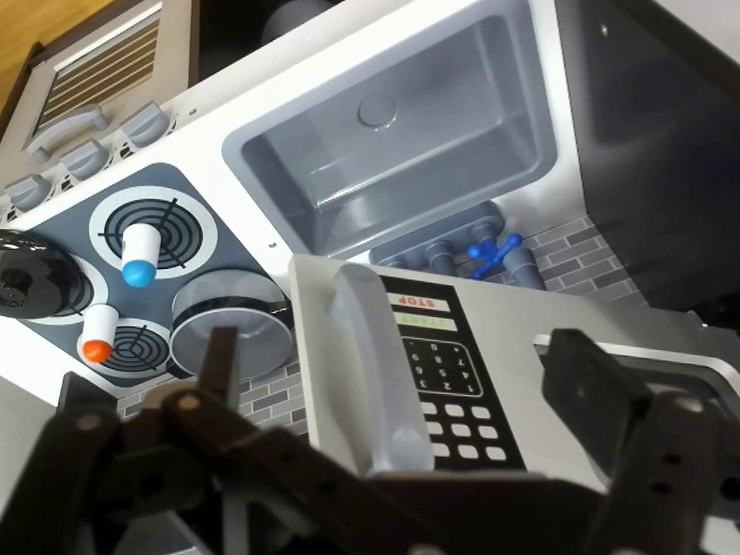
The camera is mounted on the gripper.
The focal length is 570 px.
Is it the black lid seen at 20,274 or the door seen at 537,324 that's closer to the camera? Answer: door
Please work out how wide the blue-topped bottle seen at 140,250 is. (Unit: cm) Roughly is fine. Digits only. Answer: 3
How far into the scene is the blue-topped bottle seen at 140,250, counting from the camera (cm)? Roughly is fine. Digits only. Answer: 51
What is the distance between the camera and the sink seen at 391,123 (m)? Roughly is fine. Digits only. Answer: 0.55
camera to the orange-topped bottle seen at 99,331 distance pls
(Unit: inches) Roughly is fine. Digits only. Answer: 23
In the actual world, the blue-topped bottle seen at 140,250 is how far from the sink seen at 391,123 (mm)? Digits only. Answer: 265
